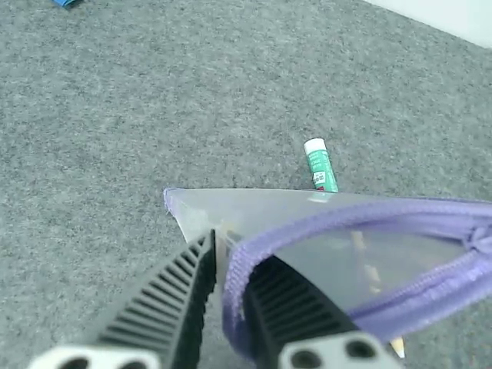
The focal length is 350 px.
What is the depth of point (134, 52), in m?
0.36
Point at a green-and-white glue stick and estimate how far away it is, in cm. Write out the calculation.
Location: (315, 147)
Edges: (311, 169), (330, 163)
Size in pixels = √((330 - 311)² + (169 - 163)²) = 20 px
Actual size ≈ 1.9 cm
Depth = focal length × actual size / size in pixels = 350 × 1.9 / 20 = 33.2 cm
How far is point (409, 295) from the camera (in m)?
0.12
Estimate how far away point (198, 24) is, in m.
0.39
